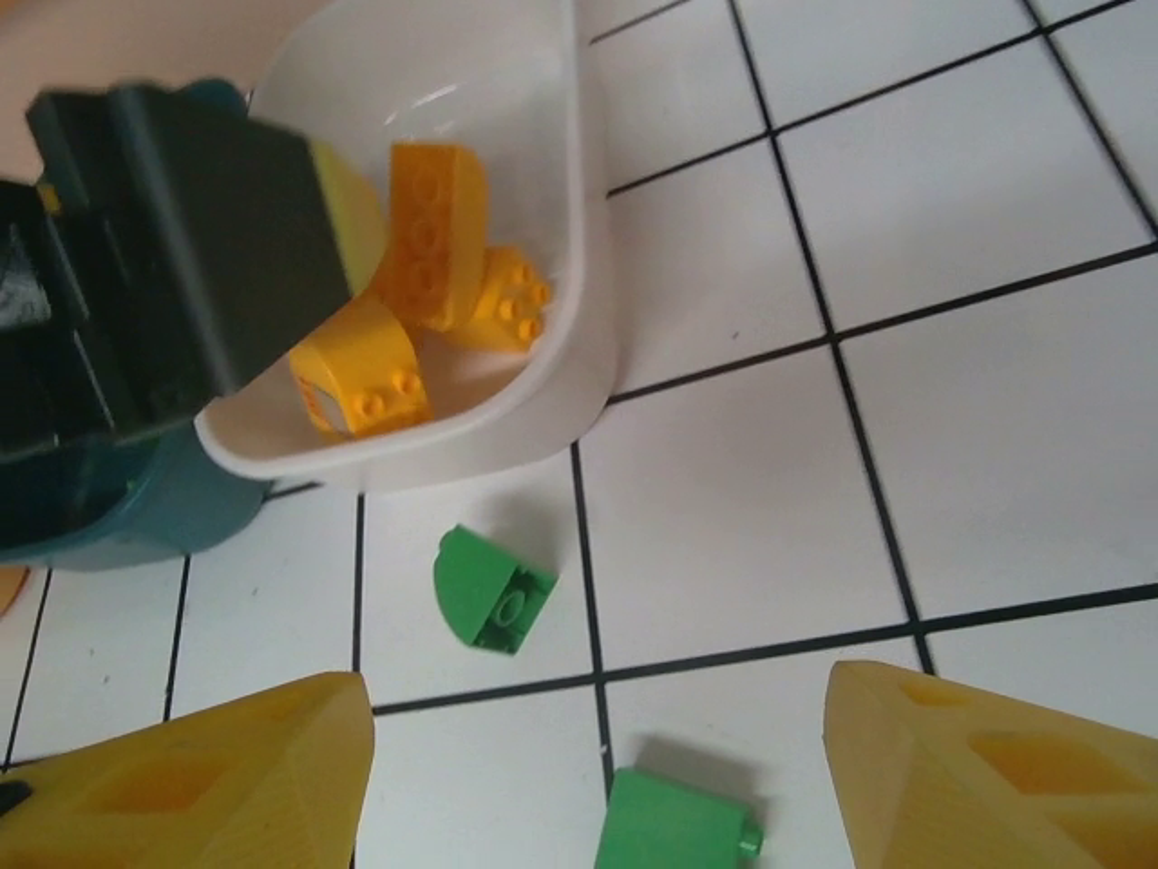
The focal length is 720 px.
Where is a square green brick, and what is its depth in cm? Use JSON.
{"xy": [679, 828], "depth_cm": 19.8}
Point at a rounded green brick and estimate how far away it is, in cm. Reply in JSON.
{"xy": [487, 589], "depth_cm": 23.1}
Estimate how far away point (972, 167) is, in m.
0.251
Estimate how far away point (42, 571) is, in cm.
37.3
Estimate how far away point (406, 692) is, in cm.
26.4
